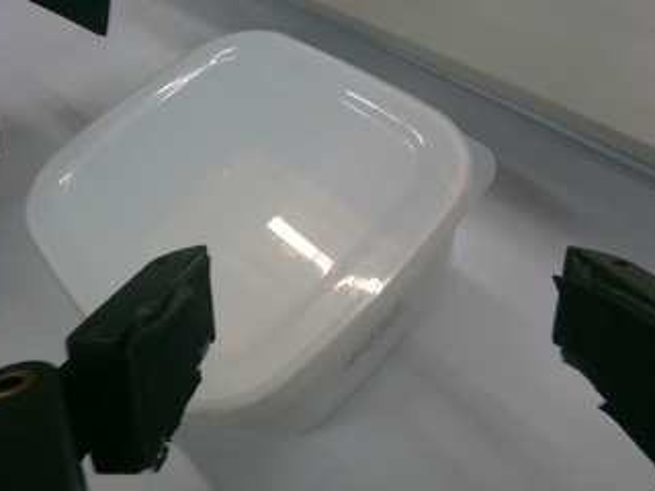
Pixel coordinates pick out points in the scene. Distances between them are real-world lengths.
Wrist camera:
distance from the point at (520,258) to the point at (649,250) ... 4.7 centimeters
sensor-to-point at (1,152) distance ... 27.4 centimeters
the point at (37,41) rearward offset from the point at (76,160) ... 18.1 centimeters
estimated depth of the point at (520,258) ... 17.4 centimeters
foreground pick, the point at (563,150) vs the point at (649,250) ... the point at (649,250)
sensor-to-point at (369,402) distance ... 15.9 centimeters
distance the point at (563,150) to the point at (37,41) ... 36.2 centimeters
